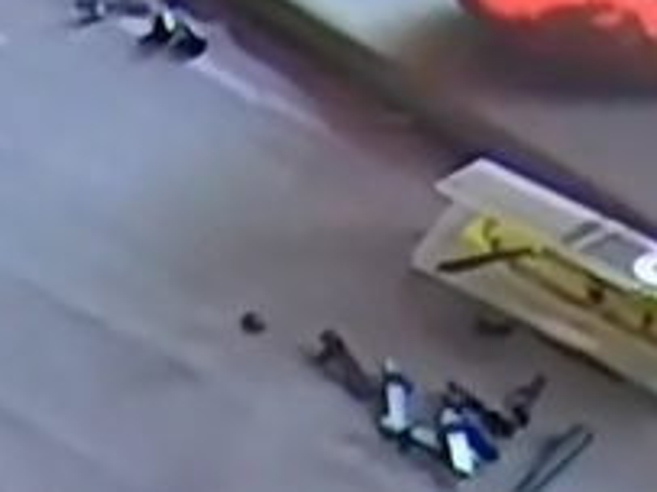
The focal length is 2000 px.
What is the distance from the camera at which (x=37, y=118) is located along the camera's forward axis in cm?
84.0

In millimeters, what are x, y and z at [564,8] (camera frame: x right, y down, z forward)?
(101, -102, 854)

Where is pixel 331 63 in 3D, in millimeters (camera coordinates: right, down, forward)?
(2, -84, 924)

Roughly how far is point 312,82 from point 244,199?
13.3cm

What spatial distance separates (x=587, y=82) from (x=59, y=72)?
9.17 inches

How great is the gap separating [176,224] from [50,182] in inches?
2.31

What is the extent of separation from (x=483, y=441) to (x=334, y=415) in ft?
0.164

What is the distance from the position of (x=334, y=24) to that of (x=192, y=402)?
0.331 metres

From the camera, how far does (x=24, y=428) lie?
25.28 inches

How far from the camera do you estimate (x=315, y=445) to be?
0.643 metres

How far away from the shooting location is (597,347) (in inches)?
27.90

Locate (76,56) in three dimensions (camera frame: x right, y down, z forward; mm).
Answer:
(-113, -86, 921)

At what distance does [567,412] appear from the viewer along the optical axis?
0.665 meters

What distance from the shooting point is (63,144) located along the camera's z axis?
821mm

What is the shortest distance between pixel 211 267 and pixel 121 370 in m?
0.077

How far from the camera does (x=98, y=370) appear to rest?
67.6 cm

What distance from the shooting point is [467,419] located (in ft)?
2.154

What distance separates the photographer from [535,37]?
34.19 inches
